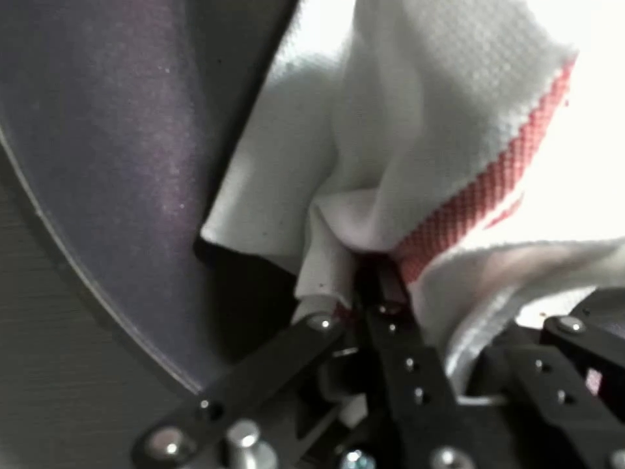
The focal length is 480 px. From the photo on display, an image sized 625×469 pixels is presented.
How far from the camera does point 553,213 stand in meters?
0.116

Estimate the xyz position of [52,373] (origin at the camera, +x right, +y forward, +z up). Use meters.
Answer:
(-0.117, 0.217, -0.063)

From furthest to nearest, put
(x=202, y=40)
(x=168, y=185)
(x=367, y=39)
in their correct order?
(x=168, y=185) → (x=202, y=40) → (x=367, y=39)

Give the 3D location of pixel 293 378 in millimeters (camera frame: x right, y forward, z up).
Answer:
(-4, 99, -30)

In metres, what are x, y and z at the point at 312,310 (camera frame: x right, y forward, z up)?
(0.000, 0.151, -0.024)

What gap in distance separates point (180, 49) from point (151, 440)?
0.421ft

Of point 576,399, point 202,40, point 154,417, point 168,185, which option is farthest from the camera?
point 154,417

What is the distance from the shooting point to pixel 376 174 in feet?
0.476

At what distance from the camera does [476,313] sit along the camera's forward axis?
0.121m

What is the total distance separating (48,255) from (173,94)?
0.084 m

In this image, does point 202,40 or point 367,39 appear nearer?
point 367,39

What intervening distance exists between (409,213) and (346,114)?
4.1 centimetres

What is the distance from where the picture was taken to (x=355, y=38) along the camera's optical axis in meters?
0.141

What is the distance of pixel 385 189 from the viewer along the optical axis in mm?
135

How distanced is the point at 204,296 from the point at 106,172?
2.42 inches

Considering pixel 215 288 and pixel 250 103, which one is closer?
pixel 250 103

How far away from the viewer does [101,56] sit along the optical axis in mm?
164

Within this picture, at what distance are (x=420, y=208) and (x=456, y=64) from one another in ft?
0.120

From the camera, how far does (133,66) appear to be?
165 mm

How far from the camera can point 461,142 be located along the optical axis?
0.370 feet

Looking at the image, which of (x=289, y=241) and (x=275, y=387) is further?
(x=289, y=241)

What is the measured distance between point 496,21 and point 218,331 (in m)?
0.155

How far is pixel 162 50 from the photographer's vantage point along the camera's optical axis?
0.163 m
